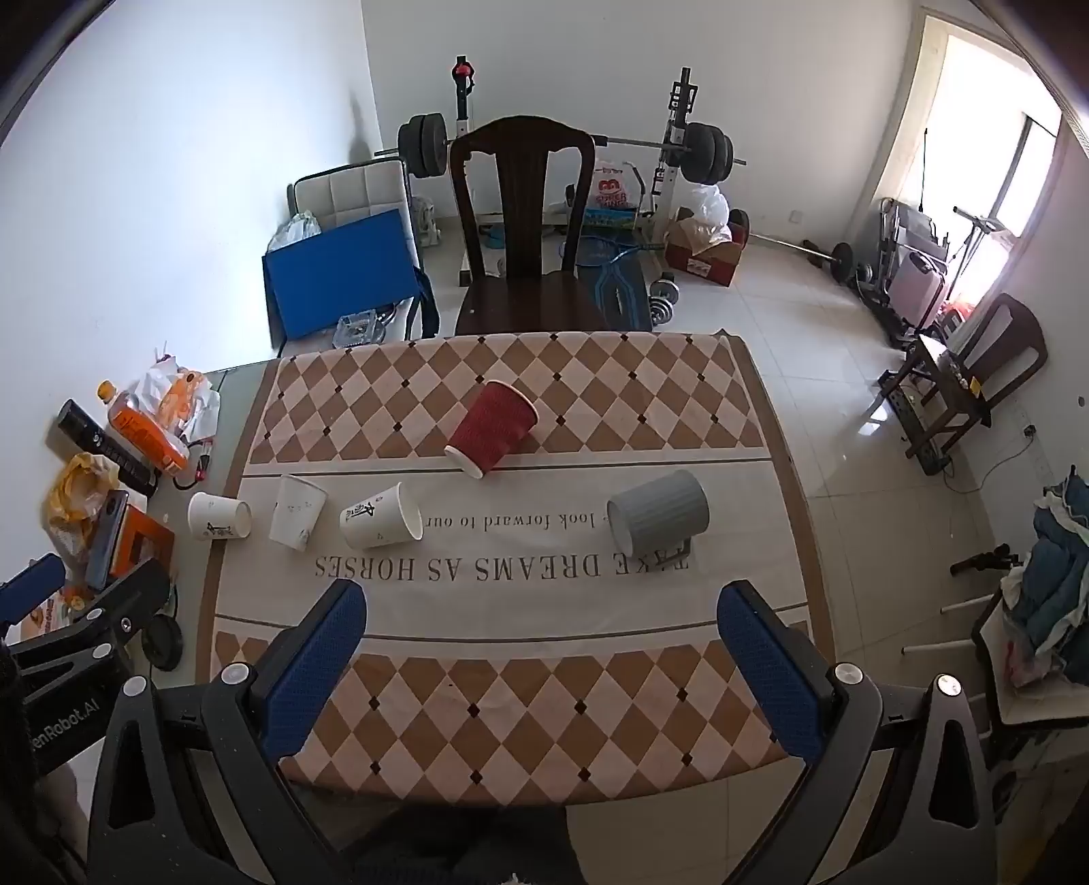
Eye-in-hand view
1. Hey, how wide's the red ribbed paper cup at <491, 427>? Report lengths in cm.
7.9
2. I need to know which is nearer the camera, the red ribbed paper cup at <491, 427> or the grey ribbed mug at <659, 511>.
grey ribbed mug
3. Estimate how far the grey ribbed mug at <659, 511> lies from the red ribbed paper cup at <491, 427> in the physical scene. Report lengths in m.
0.230
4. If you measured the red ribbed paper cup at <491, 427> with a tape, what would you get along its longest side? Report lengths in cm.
12.3
